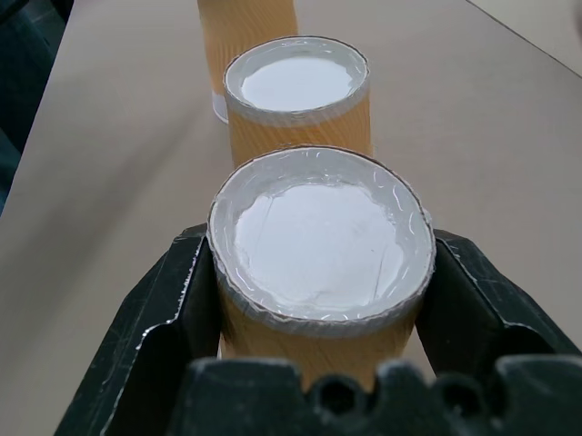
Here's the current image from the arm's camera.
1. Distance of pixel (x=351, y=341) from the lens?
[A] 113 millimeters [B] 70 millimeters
B
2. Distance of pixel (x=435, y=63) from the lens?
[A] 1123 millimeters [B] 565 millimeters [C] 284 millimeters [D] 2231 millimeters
C
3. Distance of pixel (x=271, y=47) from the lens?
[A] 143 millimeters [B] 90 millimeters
A
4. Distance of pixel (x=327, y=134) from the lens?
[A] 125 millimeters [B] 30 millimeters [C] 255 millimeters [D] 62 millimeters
A
